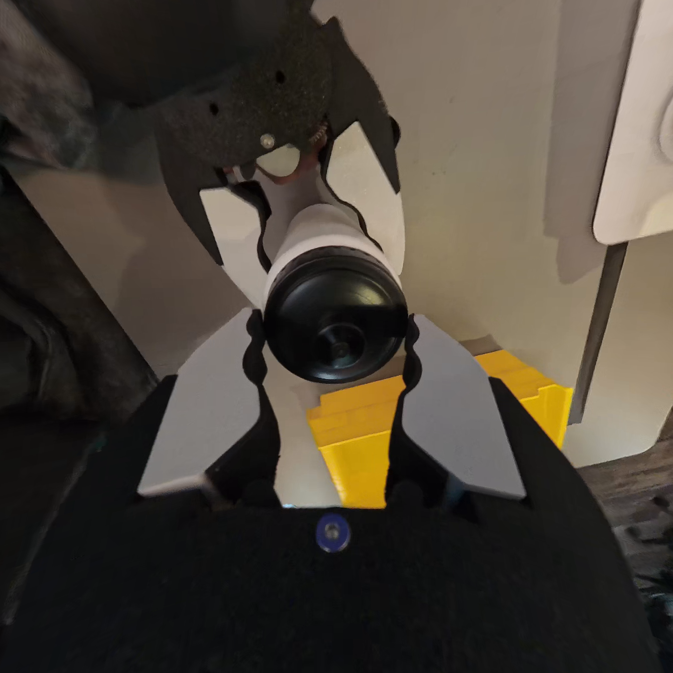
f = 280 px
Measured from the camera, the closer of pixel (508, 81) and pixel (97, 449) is pixel (508, 81).
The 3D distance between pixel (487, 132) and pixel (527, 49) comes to 6 centimeters.
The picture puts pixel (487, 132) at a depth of 27 centimeters.
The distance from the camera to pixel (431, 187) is 29 centimeters.
